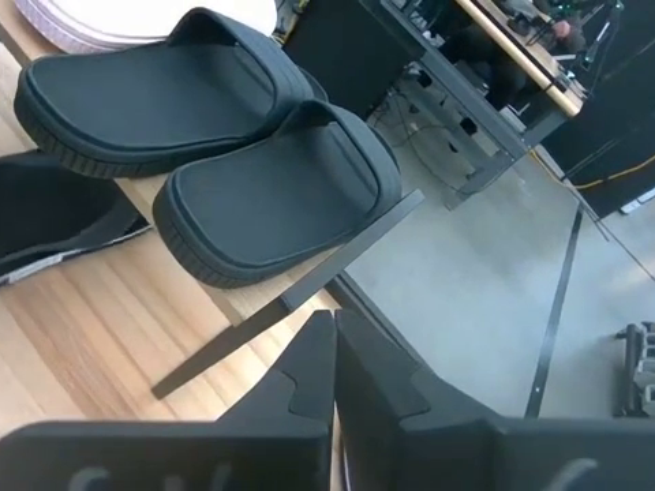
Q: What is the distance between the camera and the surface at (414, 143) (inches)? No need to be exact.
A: 124
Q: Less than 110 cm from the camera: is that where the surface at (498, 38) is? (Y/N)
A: N
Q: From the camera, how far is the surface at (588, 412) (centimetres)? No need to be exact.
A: 258
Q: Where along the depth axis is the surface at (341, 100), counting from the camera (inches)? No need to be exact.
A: 96
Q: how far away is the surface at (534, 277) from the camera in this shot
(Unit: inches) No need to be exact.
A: 123
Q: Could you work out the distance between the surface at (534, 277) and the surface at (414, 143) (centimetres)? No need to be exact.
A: 124
